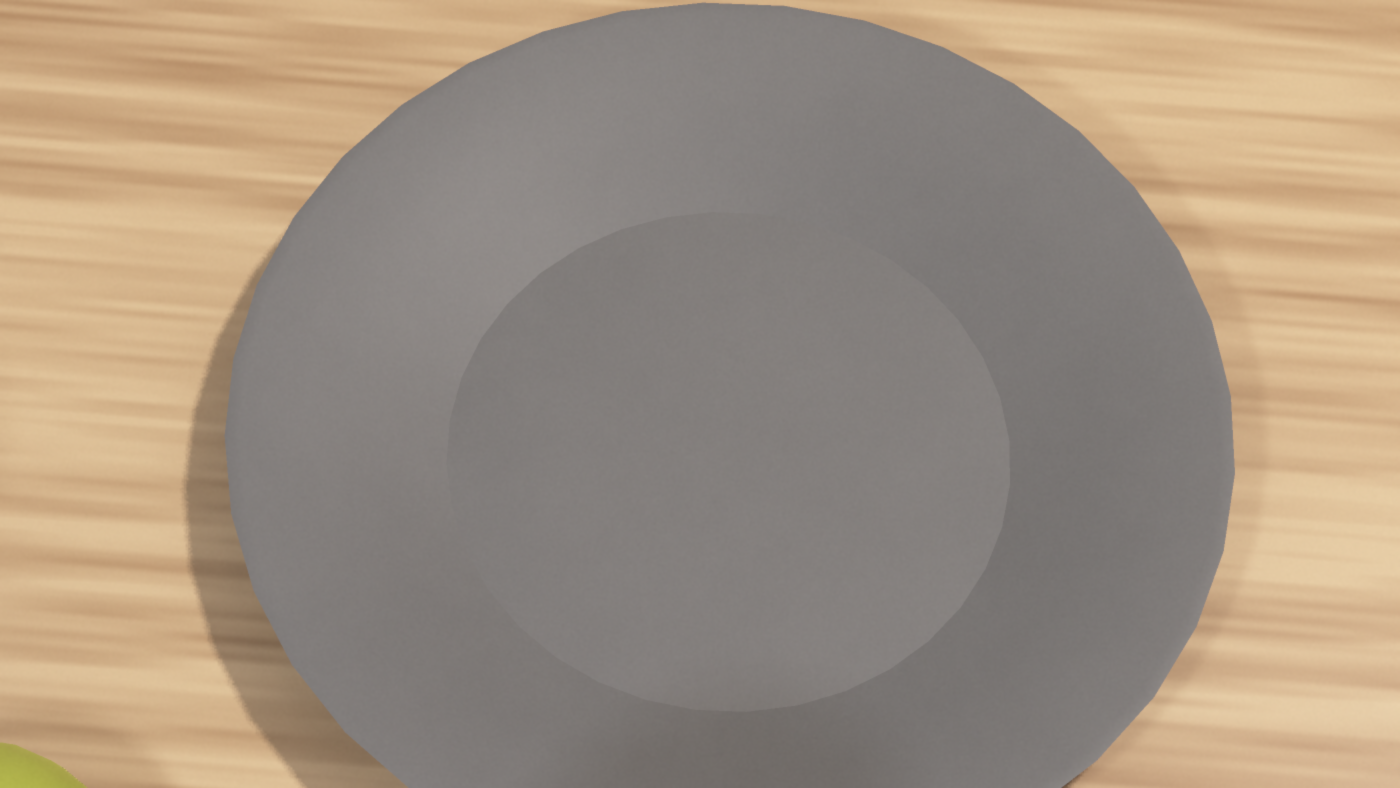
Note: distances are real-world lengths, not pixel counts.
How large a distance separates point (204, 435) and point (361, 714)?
0.083 m

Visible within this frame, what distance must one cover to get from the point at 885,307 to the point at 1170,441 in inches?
2.73

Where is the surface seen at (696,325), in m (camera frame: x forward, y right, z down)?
(0.698, -0.001, -0.015)

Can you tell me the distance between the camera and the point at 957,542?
2.213ft

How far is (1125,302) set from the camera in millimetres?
689

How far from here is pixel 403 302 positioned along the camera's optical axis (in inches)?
27.22

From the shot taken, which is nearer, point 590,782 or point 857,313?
point 590,782

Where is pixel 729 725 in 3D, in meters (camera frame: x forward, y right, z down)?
(0.652, 0.006, 0.066)

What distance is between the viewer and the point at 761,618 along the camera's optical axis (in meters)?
0.665

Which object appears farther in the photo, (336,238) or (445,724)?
(336,238)

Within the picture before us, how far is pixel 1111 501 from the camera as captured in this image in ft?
2.201

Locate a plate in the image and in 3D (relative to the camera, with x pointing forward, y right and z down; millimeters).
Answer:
(729,421), at (687, 6, 6)

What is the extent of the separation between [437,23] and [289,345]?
0.098 meters

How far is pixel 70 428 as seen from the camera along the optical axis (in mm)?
687

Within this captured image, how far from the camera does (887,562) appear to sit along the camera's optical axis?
2.205ft

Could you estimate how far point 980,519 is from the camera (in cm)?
67.7

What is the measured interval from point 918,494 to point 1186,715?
0.071 m
